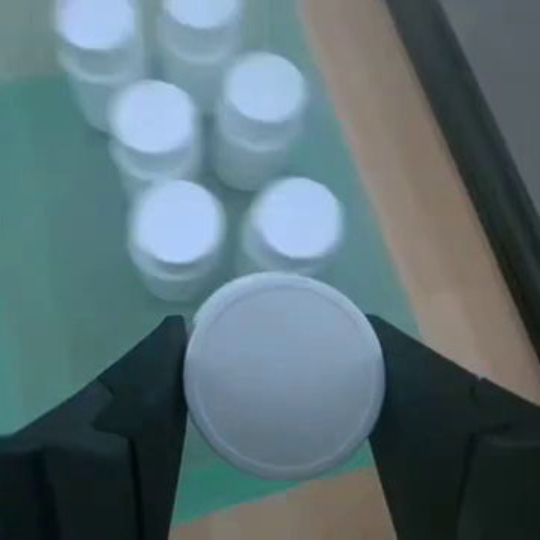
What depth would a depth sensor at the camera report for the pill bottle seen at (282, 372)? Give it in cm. Around 8.3cm.
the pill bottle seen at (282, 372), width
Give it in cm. Around 3.4cm.
